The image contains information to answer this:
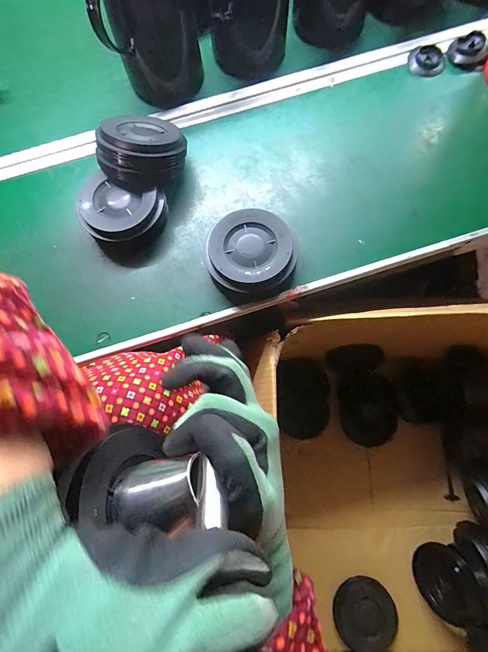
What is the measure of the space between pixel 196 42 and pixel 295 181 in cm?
27.5

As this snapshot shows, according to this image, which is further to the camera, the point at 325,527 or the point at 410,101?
the point at 325,527

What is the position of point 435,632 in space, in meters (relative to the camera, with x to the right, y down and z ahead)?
(0.375, 0.600, 0.653)

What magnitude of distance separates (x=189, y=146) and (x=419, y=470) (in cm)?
78.2

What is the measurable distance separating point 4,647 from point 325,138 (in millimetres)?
602

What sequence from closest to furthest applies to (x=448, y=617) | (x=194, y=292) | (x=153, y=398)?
(x=153, y=398)
(x=194, y=292)
(x=448, y=617)

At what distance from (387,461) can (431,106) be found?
0.690 m

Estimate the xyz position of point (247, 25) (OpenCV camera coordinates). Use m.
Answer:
(0.006, -0.479, 0.487)

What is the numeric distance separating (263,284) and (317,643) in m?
0.321

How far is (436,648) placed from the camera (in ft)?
2.126

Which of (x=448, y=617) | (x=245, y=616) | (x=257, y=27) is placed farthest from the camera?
(x=448, y=617)

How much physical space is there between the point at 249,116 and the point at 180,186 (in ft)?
0.546

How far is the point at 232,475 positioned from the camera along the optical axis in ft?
0.617

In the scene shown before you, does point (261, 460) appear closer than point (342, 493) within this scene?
Yes

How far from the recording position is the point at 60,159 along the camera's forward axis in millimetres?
497

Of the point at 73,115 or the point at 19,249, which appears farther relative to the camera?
the point at 73,115

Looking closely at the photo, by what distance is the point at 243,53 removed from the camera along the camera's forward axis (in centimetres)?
52.3

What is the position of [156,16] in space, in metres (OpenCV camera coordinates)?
(-0.125, -0.440, 0.433)

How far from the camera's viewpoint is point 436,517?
68.7 cm

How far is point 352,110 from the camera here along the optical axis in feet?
1.643

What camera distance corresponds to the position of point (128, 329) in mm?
437

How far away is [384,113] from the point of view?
1.649 feet

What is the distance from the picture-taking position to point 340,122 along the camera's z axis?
0.502 m
